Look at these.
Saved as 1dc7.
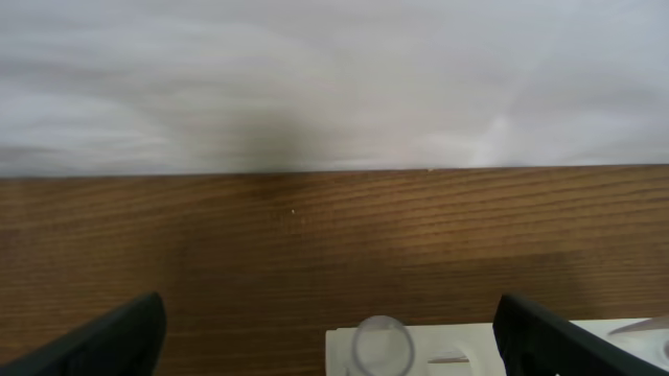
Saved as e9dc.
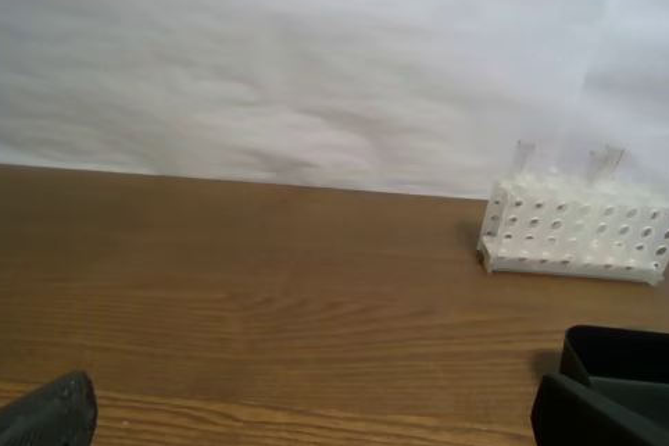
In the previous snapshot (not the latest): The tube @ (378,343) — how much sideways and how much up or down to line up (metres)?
Right by 0.029 meters; down by 0.101 meters.
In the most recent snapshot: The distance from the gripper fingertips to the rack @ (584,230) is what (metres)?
0.437 meters.
